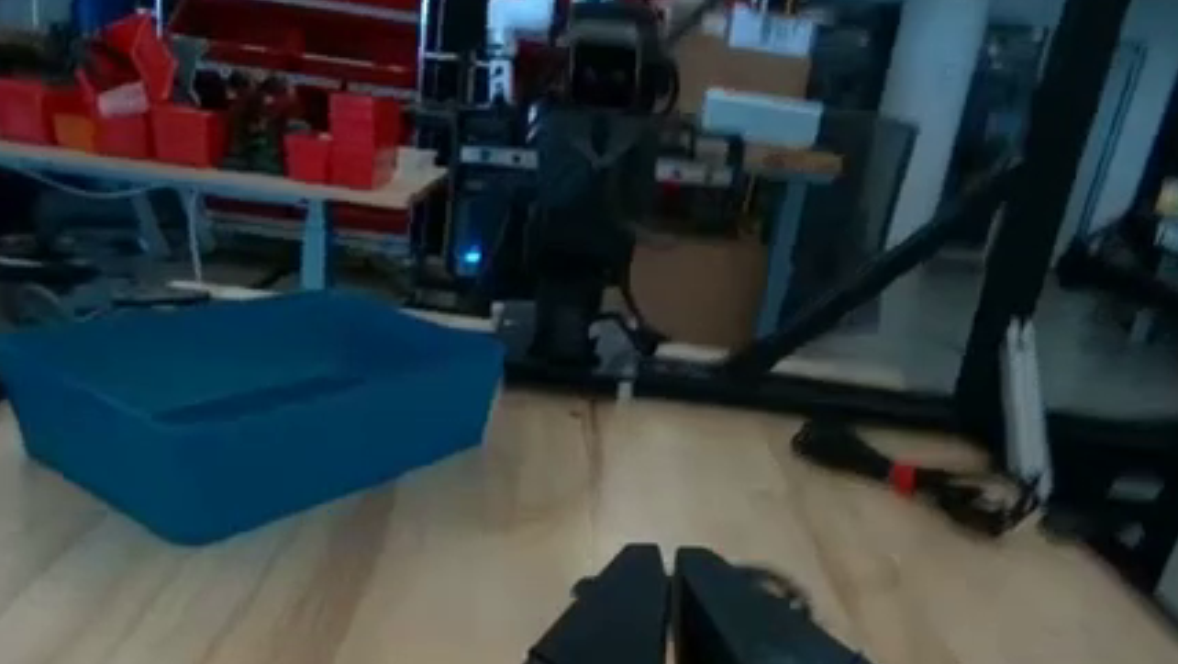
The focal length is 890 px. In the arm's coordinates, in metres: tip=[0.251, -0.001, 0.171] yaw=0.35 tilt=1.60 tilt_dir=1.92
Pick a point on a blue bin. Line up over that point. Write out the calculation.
Blue bin: pixel (246, 431)
Where the gripper would land: below the picture
Error right in the picture ≈ -0.172 m
Error up in the picture ≈ 0.330 m
Picture right, in the arm's axes = (cos(yaw), sin(yaw)) = (cos(0.35), sin(0.35)) = (0.939, 0.343)
Picture up, in the arm's axes = (-sin(yaw), cos(yaw)) = (-0.343, 0.939)
Move = error right · picture right + error up · picture up = -0.172 · (0.939, 0.343) + 0.330 · (-0.343, 0.939) = (-0.275, 0.251) m
New position = tip + move = (0.251, -0.001) + (-0.275, 0.251) = (-0.024, 0.250) m
Length of the move = √((-0.275)² + 0.251²) = 0.372 m
Lined up before the move (within 0.02 m)? 0.372 ≥ 0.02, so no
